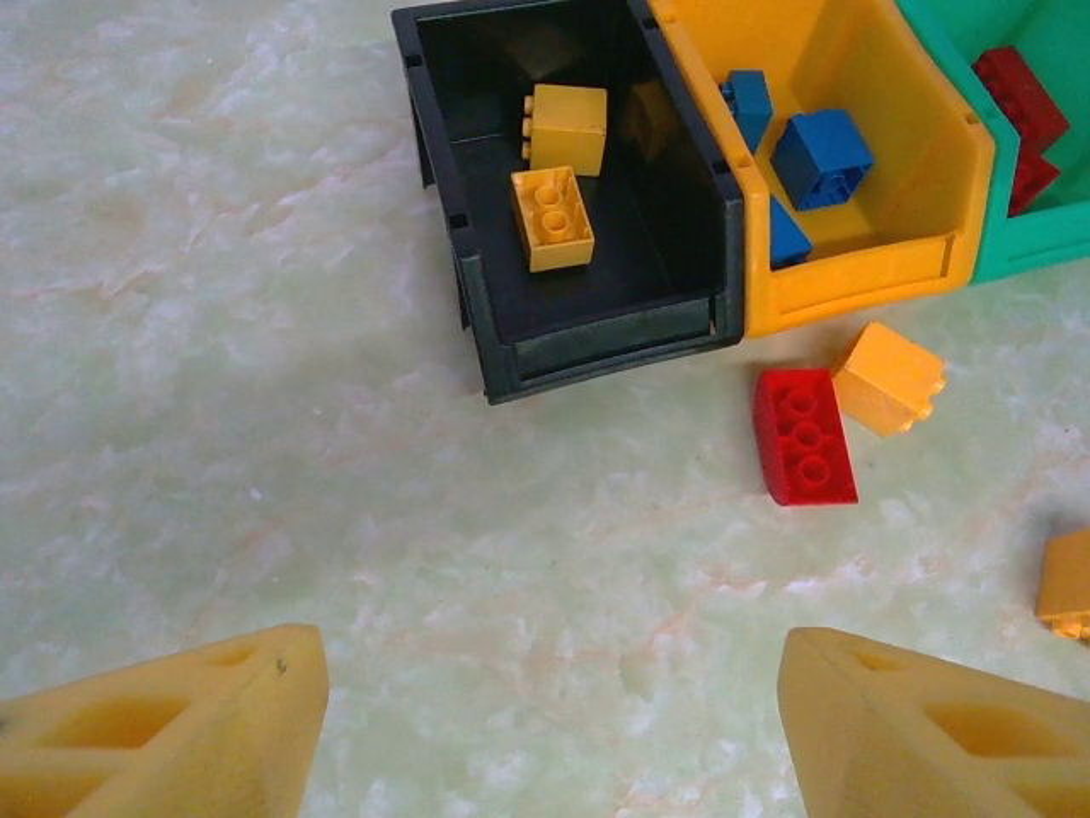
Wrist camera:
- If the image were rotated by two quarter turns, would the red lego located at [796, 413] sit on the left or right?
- left
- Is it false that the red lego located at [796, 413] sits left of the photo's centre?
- yes
